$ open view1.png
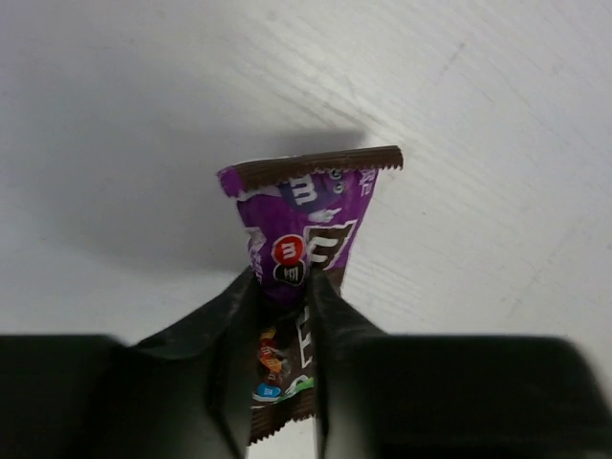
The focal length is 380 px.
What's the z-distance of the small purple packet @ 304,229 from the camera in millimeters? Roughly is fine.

119 millimeters.

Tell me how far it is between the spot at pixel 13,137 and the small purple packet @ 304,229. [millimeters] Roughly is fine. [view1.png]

96 millimeters.

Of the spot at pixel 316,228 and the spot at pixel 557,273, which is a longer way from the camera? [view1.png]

The spot at pixel 557,273.

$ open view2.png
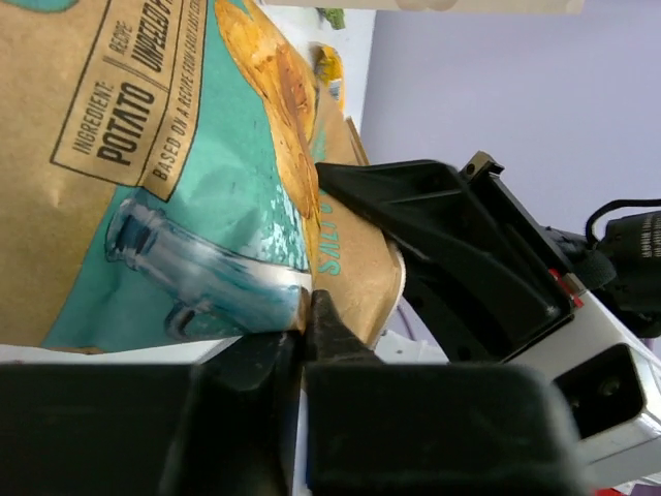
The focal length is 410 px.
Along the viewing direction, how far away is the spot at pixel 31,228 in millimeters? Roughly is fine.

74 millimeters.

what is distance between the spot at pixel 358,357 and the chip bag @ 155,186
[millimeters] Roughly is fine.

55 millimeters.

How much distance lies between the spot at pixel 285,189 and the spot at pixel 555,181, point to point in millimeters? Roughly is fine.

755 millimeters.

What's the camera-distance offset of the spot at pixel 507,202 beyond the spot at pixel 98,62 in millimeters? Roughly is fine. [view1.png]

57 millimeters.

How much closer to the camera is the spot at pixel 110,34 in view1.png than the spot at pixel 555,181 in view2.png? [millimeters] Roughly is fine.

613 millimeters.

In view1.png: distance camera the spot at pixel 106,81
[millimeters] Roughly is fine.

115 millimeters.

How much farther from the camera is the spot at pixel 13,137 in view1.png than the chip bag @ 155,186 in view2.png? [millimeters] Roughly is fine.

32 millimeters.

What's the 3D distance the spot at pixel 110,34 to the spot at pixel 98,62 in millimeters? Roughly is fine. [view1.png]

9 millimeters.

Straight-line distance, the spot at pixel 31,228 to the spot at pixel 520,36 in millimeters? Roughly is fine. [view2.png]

804 millimeters.

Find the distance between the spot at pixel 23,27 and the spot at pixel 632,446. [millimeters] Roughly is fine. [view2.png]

208 millimeters.

